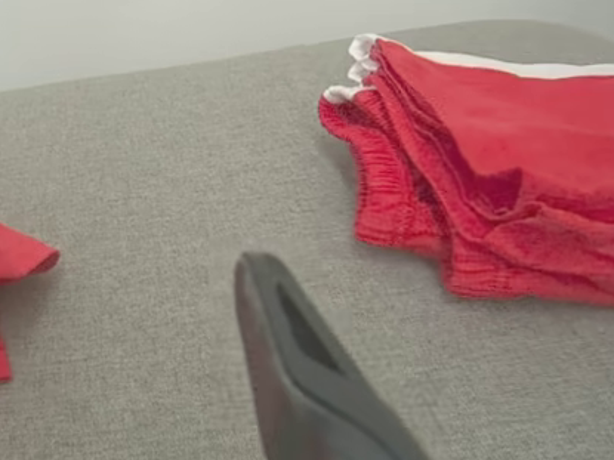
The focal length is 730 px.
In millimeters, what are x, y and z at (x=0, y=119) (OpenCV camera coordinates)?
(-179, -68, 399)

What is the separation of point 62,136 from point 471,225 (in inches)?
8.53

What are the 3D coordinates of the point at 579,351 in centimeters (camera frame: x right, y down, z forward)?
(8.9, 4.1, 27.0)

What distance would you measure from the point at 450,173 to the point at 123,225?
133mm

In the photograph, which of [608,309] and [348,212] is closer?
[608,309]

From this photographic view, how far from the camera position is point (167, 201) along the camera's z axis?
323 mm

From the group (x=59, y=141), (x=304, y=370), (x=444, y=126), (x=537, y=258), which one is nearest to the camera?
(x=304, y=370)

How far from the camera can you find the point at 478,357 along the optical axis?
264 millimetres

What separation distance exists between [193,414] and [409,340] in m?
0.081

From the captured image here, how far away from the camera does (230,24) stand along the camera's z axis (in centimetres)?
61.7

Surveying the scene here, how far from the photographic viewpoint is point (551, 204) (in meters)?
0.257

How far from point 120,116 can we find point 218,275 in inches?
6.15

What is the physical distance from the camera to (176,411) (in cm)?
23.4

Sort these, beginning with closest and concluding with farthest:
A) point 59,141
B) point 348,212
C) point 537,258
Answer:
point 537,258
point 348,212
point 59,141

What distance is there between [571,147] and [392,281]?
0.258 ft

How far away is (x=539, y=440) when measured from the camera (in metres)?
0.241

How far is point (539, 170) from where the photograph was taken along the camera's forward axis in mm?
263

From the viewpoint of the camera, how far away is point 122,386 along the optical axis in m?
0.239

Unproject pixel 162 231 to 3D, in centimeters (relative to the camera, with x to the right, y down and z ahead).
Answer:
(-6.2, 0.0, 30.5)

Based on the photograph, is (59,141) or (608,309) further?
(59,141)

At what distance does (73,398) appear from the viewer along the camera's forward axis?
233 mm

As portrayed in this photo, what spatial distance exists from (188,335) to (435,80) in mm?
154
